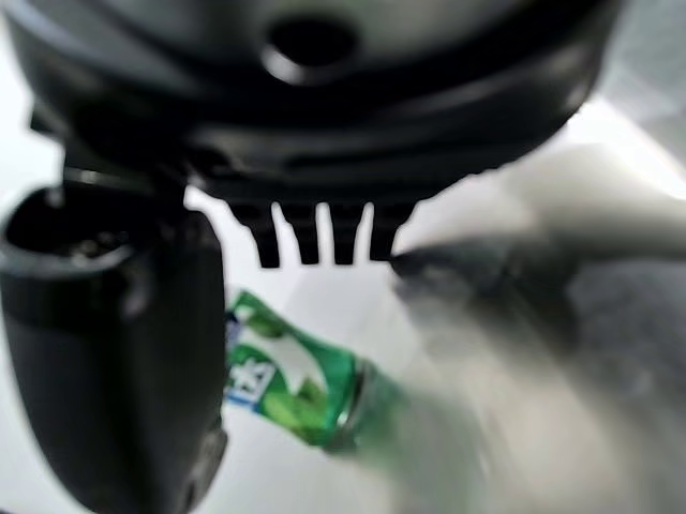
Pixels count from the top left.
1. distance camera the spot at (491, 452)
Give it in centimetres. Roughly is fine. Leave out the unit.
11
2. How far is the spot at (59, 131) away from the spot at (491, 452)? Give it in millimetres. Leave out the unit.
138
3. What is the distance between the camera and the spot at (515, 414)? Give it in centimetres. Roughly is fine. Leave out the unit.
11
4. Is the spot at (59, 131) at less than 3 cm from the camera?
no
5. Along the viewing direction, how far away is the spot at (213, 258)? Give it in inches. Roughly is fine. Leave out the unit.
3
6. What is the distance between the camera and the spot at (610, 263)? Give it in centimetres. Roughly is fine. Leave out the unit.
11
